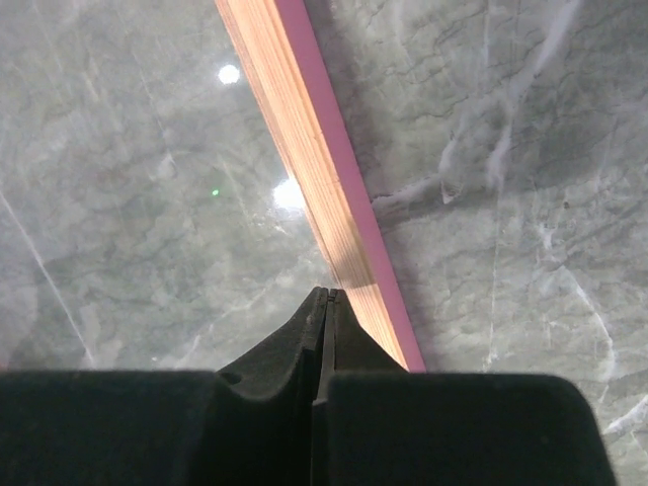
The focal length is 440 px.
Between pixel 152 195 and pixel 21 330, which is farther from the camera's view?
pixel 21 330

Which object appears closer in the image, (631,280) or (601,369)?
(631,280)

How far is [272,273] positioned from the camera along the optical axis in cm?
19.2

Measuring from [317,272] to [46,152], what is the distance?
0.404ft

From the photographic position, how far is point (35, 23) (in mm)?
151

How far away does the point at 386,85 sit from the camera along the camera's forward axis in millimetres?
132

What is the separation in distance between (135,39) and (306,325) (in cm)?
11.1

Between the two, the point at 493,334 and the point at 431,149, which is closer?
the point at 431,149

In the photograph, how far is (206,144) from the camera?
16.2 centimetres

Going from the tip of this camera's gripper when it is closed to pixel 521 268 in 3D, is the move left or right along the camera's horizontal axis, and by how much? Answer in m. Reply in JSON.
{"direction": "right", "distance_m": 0.071}

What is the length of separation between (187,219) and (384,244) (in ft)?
0.273

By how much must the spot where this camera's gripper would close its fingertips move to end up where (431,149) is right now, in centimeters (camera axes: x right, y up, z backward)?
(3.3, 4.8, 1.0)

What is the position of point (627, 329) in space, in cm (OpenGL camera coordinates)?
(11.5, -3.3, -15.9)

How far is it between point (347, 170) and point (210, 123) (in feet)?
0.172

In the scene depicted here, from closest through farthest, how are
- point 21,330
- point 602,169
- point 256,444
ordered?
point 256,444, point 602,169, point 21,330

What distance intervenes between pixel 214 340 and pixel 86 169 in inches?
4.08

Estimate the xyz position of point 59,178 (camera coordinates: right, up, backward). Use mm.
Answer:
(-114, 28, -193)

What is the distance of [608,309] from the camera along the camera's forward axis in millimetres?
156

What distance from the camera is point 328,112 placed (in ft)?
0.444

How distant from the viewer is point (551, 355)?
17.7cm

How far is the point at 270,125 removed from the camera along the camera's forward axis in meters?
0.139

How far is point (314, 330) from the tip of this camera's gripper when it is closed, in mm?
47

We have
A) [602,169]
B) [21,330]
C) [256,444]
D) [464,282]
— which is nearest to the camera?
[256,444]

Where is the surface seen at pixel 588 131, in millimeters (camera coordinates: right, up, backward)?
(77, 32, -123)

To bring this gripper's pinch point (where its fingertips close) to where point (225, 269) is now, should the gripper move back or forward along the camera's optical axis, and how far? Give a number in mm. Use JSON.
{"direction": "forward", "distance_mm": 50}

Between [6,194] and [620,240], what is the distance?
0.256 metres

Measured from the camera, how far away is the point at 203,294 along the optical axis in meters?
0.213
